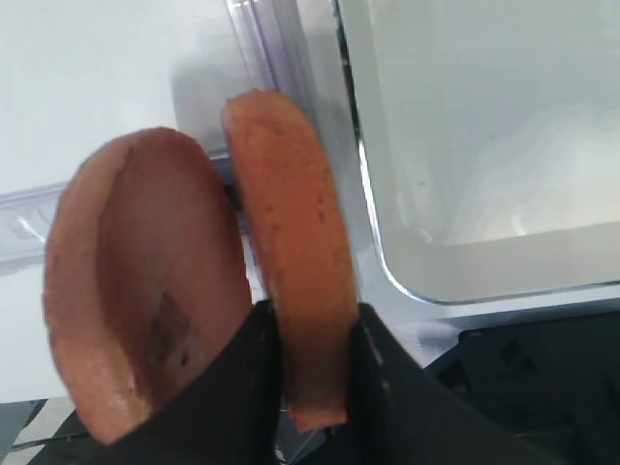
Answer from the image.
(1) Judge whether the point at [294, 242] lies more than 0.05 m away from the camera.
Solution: yes
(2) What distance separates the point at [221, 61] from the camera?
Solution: 16.0 cm
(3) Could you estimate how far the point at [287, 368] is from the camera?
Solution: 10.3 cm
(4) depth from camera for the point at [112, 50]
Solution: 15.9 cm
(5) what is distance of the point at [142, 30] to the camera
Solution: 15.6 cm
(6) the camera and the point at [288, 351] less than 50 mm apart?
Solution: no
